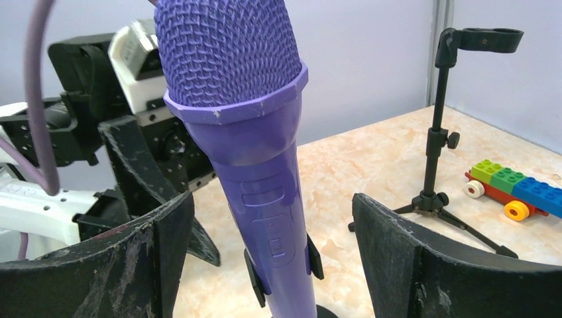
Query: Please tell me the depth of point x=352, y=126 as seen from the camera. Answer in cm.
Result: The camera is 79.6 cm from point x=352, y=126.
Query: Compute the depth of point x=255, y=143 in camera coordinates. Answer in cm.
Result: About 10.2 cm from the camera.
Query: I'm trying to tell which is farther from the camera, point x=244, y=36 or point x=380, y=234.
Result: Point x=380, y=234 sits farther back.
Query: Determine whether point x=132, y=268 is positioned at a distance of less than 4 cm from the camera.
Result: no
